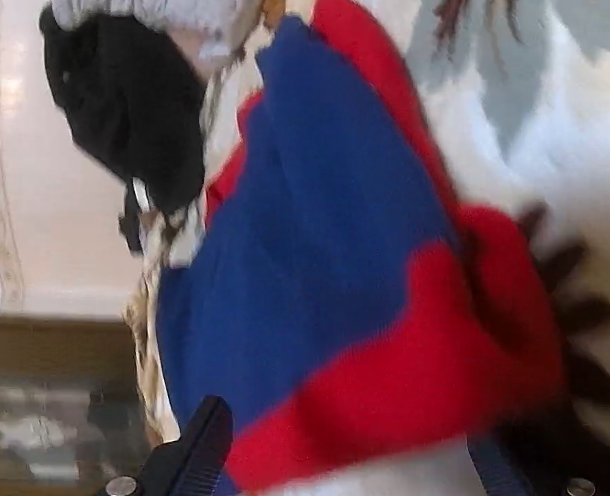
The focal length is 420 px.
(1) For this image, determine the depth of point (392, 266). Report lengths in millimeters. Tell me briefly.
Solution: The camera's distance to point (392, 266) comes out to 132mm.
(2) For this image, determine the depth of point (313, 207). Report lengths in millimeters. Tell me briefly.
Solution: The camera's distance to point (313, 207) comes out to 179mm.
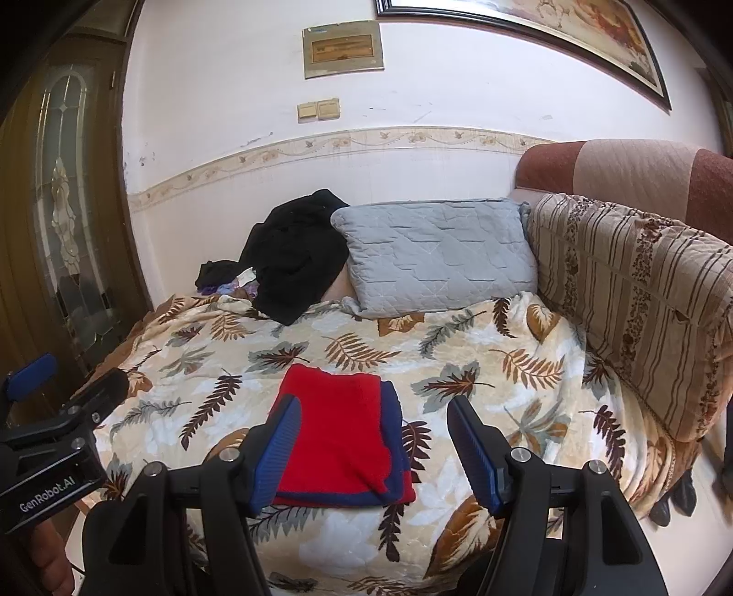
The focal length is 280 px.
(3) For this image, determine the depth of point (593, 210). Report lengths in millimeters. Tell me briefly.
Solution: The camera's distance to point (593, 210) comes out to 469mm.
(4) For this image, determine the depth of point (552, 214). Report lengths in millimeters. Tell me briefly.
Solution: The camera's distance to point (552, 214) comes out to 613mm.
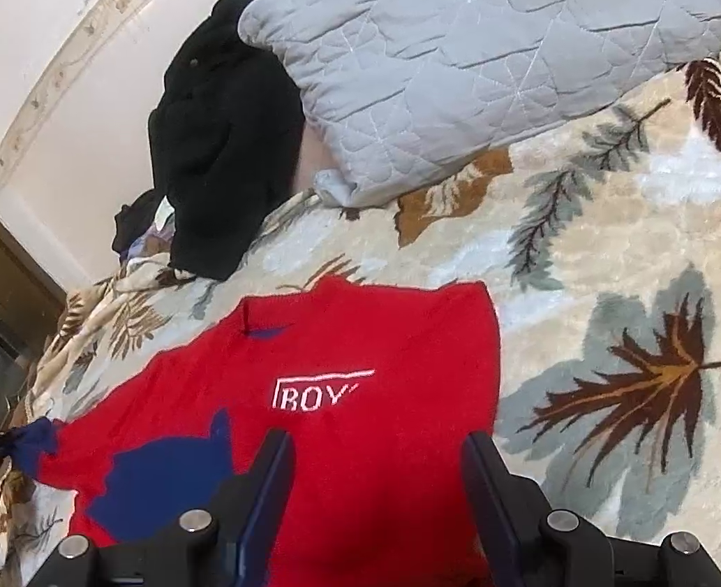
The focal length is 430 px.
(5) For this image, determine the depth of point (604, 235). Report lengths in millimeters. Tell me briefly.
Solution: The camera's distance to point (604, 235) comes out to 253mm.
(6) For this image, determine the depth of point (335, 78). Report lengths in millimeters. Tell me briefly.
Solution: The camera's distance to point (335, 78) comes out to 407mm.
